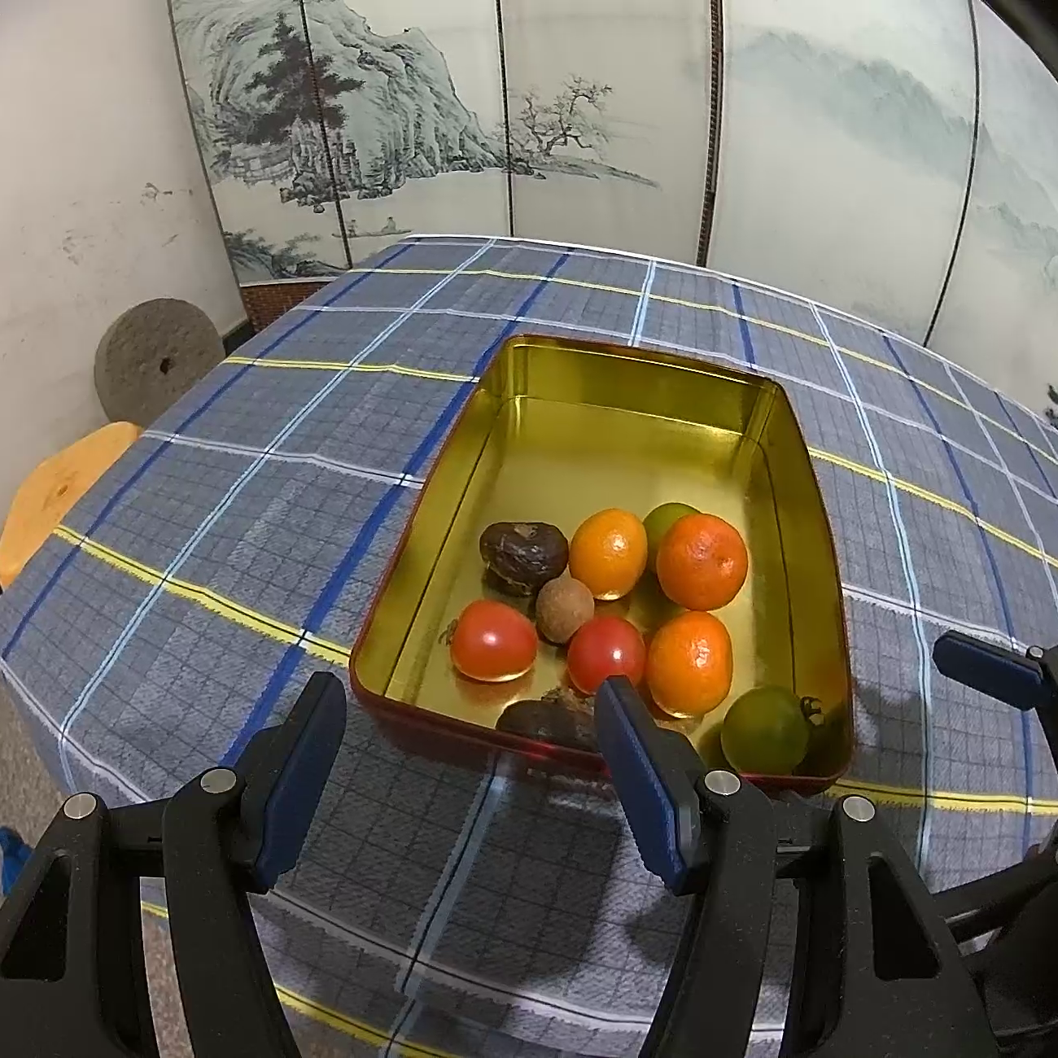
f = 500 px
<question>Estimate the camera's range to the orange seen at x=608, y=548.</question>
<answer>The orange seen at x=608, y=548 is at a depth of 0.198 m.</answer>
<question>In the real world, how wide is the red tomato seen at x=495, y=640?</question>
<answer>The real-world width of the red tomato seen at x=495, y=640 is close to 0.033 m.</answer>
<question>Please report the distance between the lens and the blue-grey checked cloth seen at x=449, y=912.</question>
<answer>From where the picture was taken, the blue-grey checked cloth seen at x=449, y=912 is about 0.140 m away.</answer>
